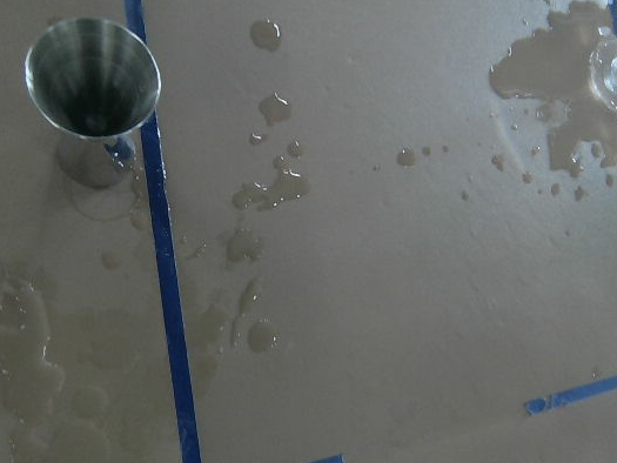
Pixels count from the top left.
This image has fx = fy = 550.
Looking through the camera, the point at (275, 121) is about 354 millimetres away.
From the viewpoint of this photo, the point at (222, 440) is 320 millimetres away.
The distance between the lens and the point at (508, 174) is 414 millimetres.
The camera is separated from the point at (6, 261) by 290 millimetres.
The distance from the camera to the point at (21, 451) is 283 millimetres.
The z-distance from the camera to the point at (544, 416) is 402 millimetres.
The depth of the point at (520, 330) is 402 millimetres.
